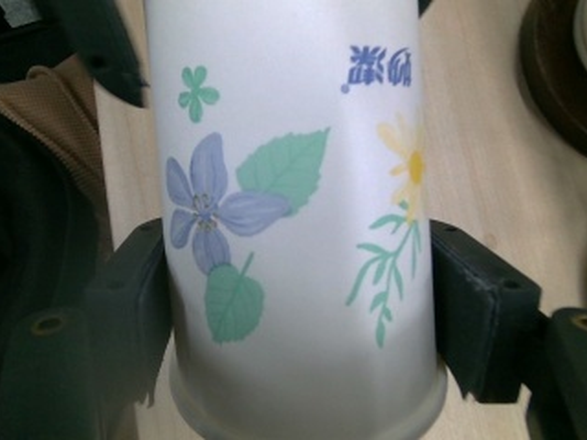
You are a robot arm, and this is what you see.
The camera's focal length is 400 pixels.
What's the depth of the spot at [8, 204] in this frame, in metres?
0.222 metres

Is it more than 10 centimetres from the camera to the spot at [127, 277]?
no

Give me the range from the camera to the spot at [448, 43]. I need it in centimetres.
17.5 centimetres

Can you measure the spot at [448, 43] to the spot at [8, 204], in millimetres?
249 millimetres

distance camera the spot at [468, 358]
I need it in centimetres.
6.8 centimetres

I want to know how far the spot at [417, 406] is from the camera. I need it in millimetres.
66 millimetres

